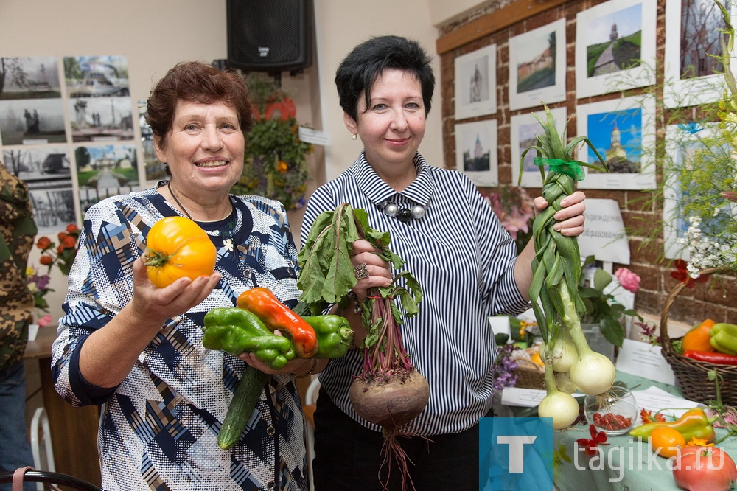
Can I get the width of the cucumber? (in m)
The cucumber: about 0.04 metres.

At what distance from the camera does the flower bouquet located at (273, 147) appear? (in m)
Estimated at 2.96 metres.

0.048 metres of clearance, enough for the green bell pepper located at (245, 336)? Write 1 for yes and 0 for no.
0

